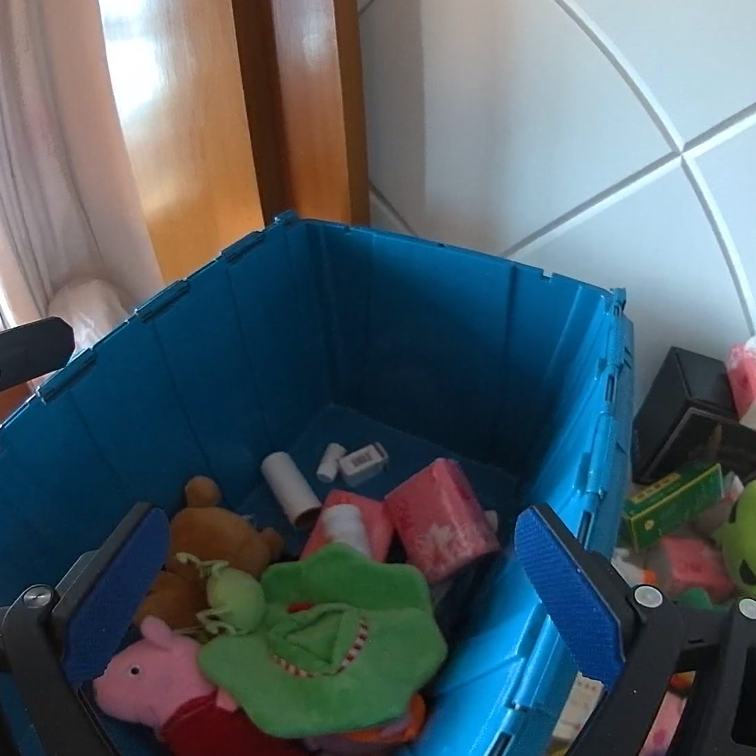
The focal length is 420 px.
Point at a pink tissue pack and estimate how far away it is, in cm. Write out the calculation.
Pixel: (441, 528)
Edge pixels: (401, 543), (477, 498)
Size in pixels = √((477 − 401)² + (543 − 498)²) = 88 px
True size ≈ 9.5 cm
Depth = focal length × true size ÷ size in pixels = 420 × 9.5 ÷ 88 = 45.3 cm
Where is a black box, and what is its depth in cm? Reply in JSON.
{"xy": [694, 422], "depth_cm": 39.9}
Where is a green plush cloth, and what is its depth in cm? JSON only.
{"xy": [331, 635], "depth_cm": 31.9}
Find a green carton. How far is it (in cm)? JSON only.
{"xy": [674, 515], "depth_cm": 39.2}
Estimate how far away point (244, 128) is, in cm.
47.5
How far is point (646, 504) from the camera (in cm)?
41.2
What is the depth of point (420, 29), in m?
0.409
